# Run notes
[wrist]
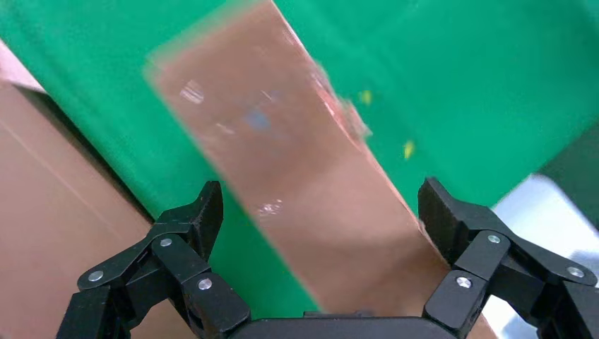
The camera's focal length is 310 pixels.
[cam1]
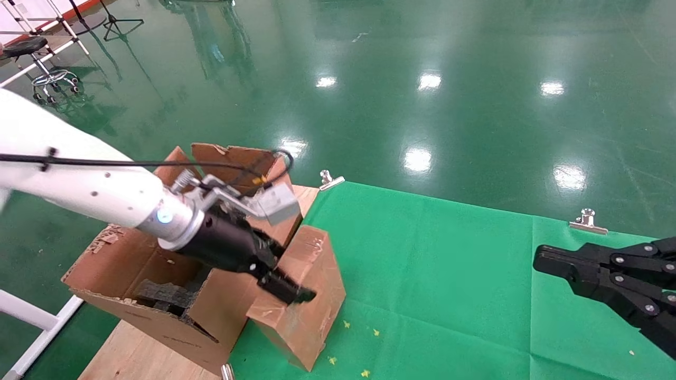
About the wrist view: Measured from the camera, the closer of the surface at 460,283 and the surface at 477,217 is the surface at 460,283.
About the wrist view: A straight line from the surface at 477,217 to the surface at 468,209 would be 0.6 centimeters long.
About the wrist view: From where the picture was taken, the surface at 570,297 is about 8.1 centimeters away.
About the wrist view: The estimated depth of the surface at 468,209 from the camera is 12.5 centimeters.
